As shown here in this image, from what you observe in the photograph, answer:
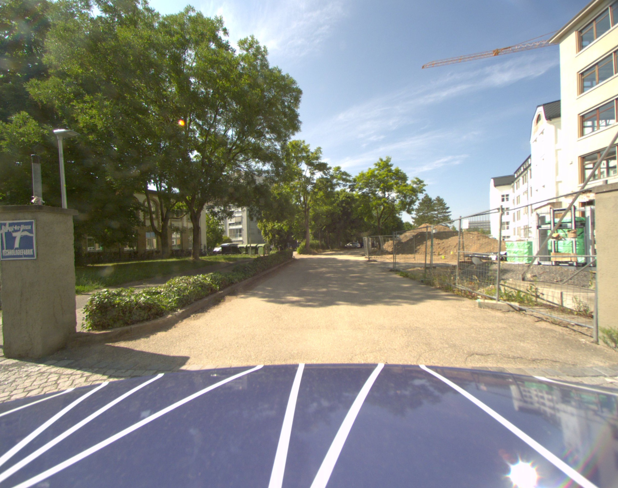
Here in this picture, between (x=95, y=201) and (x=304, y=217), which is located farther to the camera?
(x=304, y=217)

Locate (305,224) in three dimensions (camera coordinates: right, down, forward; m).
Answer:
(-0.49, -2.56, 30.28)

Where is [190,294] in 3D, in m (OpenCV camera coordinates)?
(-2.62, 1.10, 5.06)

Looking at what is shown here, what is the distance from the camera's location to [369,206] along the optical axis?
98.1 ft

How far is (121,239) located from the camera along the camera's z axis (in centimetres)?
1283

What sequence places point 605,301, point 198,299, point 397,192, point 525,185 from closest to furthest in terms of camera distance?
1. point 605,301
2. point 198,299
3. point 397,192
4. point 525,185

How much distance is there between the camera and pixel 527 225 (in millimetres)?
4069

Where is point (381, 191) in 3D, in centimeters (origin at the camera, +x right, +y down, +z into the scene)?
(817, -599, 2717)

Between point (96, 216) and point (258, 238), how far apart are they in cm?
5052

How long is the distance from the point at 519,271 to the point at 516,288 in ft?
12.1

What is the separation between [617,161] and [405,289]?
25914 mm

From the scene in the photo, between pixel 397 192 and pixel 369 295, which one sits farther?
pixel 397 192

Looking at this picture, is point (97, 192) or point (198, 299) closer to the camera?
point (198, 299)

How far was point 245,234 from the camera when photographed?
58825 millimetres

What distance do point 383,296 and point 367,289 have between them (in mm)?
965

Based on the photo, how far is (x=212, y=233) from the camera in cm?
4533

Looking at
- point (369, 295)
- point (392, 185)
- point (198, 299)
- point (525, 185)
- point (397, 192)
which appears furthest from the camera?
point (525, 185)

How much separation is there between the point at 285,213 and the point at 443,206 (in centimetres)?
7831

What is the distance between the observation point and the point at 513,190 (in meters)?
68.9

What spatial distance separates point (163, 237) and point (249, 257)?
26.5ft

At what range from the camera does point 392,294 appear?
22.4 ft

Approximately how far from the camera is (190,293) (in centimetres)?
510

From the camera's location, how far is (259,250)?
1059 inches
